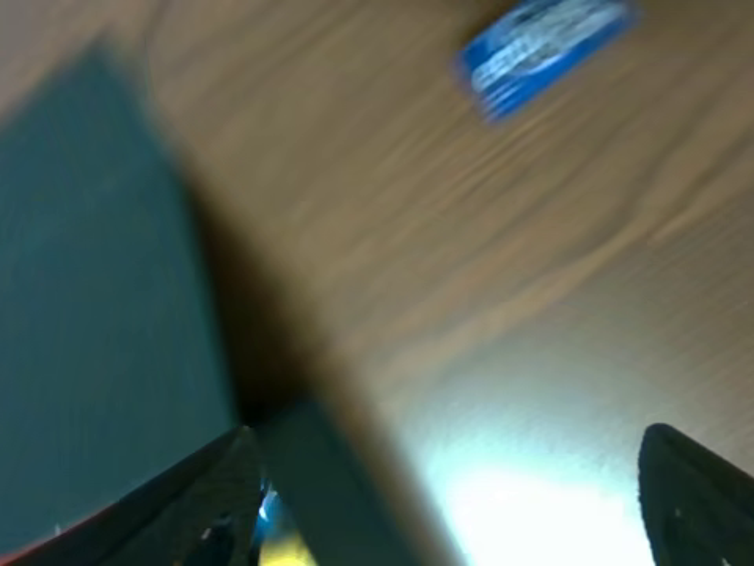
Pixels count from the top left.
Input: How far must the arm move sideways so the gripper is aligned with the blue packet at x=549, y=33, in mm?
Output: 50 mm to the right, roughly.
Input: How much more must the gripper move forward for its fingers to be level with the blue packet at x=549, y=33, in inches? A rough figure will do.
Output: 8 in forward.
